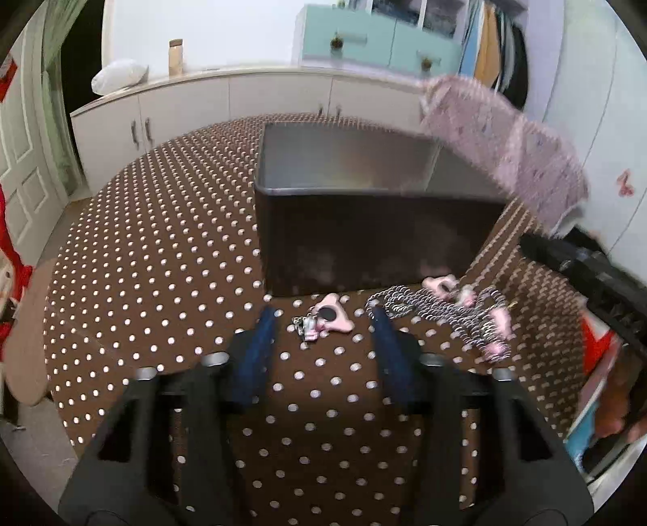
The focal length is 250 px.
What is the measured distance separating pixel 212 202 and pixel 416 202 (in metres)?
0.161

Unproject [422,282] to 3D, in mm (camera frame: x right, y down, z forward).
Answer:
(63, 21, 154)

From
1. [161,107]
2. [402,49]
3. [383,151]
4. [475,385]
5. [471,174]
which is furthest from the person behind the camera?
[402,49]

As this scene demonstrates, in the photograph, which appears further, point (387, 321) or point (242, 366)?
point (387, 321)

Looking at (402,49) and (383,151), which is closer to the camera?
(383,151)

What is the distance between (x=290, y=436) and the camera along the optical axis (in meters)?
0.084

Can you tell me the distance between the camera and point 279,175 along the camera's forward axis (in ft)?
0.593

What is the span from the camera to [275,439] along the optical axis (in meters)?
0.082

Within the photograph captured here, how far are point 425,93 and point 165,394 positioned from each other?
1148 mm

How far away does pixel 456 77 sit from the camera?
2.562 feet

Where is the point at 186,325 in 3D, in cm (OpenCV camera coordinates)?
(-7.3, 4.0, 11.4)

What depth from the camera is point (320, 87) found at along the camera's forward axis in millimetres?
776

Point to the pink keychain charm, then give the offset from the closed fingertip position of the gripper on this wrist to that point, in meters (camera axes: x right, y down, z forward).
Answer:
[328, 317], offset (0.002, -0.001, -0.008)

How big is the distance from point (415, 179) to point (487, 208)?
0.094m

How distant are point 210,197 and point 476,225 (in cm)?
20.2

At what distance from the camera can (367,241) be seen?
11.7 centimetres

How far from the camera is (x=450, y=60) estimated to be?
0.790 metres

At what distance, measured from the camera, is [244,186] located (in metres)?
0.215
